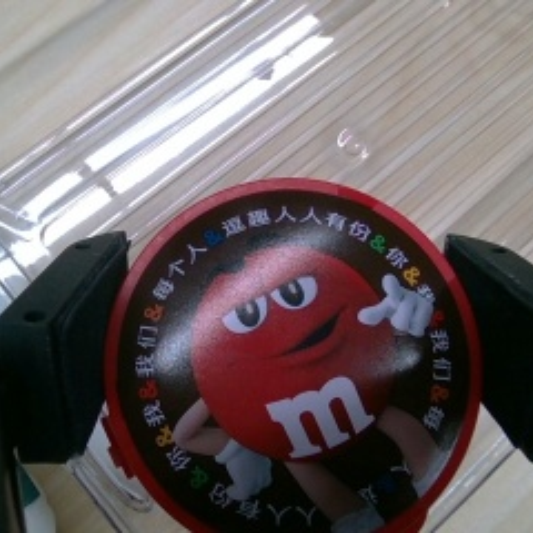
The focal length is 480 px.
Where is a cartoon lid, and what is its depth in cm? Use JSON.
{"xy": [294, 376], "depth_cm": 7.0}
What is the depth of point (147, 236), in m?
0.181
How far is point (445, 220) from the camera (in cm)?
19.0
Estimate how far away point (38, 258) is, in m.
0.177
